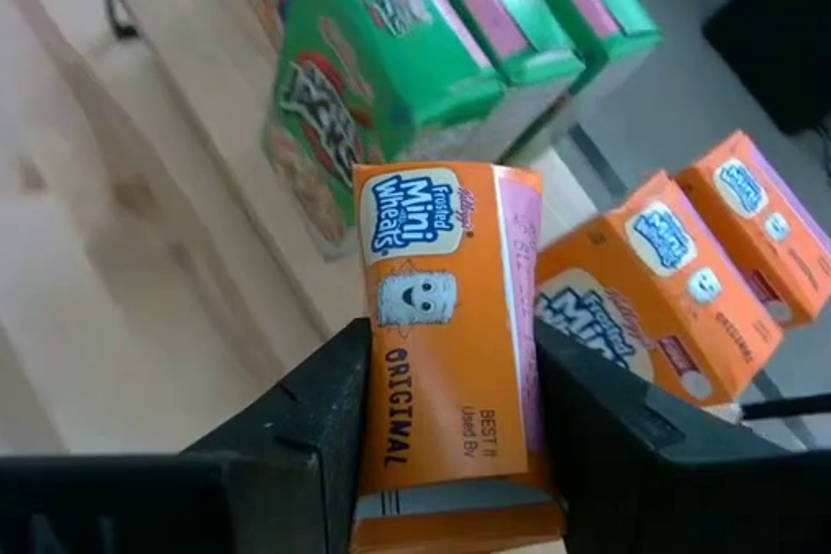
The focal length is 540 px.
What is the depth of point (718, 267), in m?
0.178
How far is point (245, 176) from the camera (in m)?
0.269
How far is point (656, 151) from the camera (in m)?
1.820
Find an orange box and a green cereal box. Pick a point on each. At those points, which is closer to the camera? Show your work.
Orange box: at (792, 264), depth ≈ 19.9 cm
Green cereal box: at (387, 89), depth ≈ 17.0 cm
Comparison: 17.0 < 19.9
Answer: green cereal box
